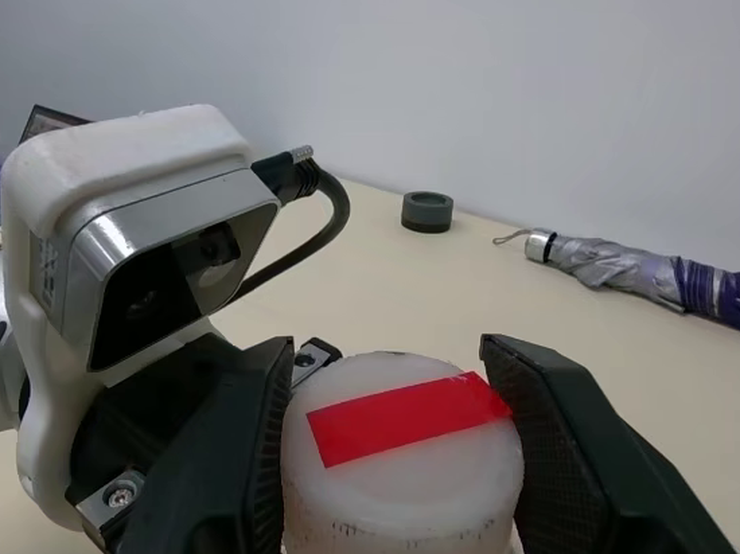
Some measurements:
Input: how long the red label strip is? [m]
Output: About 0.030 m
Input: The red label strip — depth? [m]
Output: About 0.083 m
